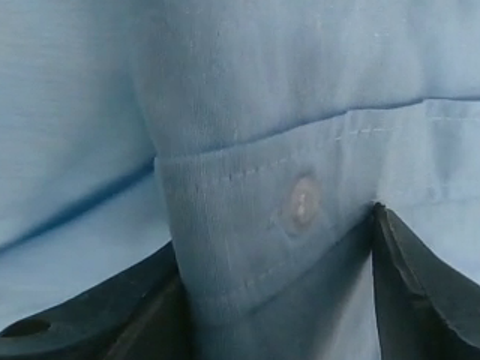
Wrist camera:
fingers to the light blue cloth shirt at <218, 23> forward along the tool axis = 25 mm
the light blue cloth shirt at <218, 23> horizontal offset from tool tip = left by 18 mm
